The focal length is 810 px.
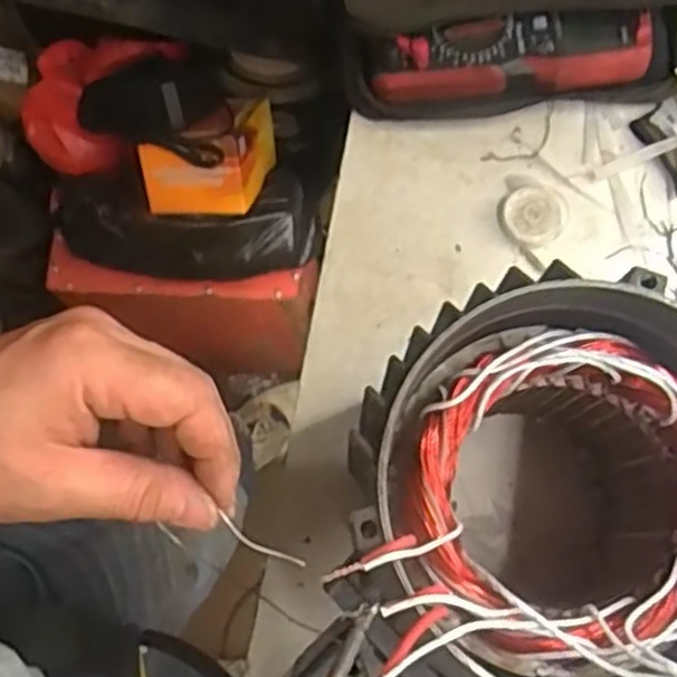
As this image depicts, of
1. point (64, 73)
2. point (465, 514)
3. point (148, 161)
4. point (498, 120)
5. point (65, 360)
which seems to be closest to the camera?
point (65, 360)

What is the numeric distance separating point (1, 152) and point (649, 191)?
2.657 ft

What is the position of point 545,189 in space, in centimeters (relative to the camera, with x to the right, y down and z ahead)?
(14.0, -10.1, 54.5)

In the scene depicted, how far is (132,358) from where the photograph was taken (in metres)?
0.279

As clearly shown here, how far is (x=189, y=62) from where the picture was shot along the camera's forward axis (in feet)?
2.711

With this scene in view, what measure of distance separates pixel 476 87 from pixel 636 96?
11.2cm

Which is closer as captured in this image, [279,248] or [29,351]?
[29,351]

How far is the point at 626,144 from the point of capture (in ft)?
1.858

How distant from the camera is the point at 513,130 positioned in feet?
1.849

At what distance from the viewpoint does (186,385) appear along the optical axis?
28.0 centimetres

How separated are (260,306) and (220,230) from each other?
14.9 centimetres

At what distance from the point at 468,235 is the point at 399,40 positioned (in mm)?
135

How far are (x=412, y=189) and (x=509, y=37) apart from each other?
0.118m

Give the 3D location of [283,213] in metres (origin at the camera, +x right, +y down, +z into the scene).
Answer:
(-0.057, -0.129, 0.836)

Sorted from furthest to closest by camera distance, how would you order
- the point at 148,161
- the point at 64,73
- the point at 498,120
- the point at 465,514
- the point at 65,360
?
the point at 64,73, the point at 148,161, the point at 498,120, the point at 465,514, the point at 65,360

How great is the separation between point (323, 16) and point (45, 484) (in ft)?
1.900

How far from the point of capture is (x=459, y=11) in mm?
517

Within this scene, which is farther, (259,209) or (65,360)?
(259,209)

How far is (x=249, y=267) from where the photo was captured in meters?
0.870

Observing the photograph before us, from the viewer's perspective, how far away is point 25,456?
27.0cm

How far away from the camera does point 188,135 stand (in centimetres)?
77.6

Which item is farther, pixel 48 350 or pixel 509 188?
pixel 509 188

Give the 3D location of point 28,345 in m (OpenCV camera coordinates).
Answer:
(-0.104, 0.002, 0.274)
